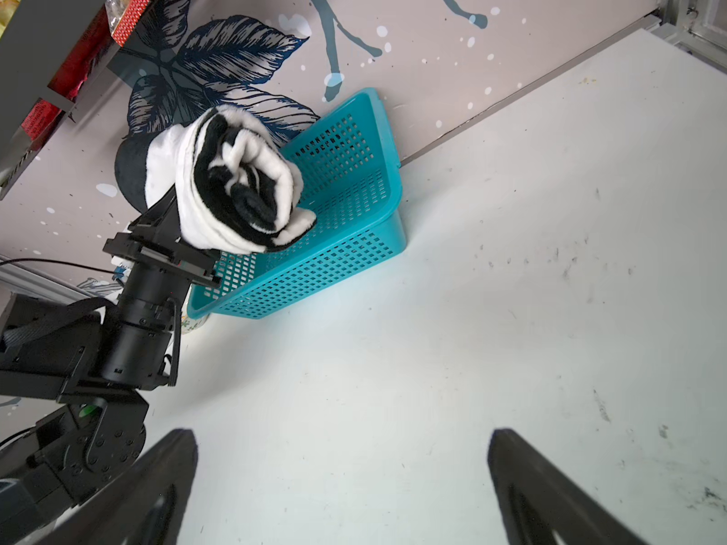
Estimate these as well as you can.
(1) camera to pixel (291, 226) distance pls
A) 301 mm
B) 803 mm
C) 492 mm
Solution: A
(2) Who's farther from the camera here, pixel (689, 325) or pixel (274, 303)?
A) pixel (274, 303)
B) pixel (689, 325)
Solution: A
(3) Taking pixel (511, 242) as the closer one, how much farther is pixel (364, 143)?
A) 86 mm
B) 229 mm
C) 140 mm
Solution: C
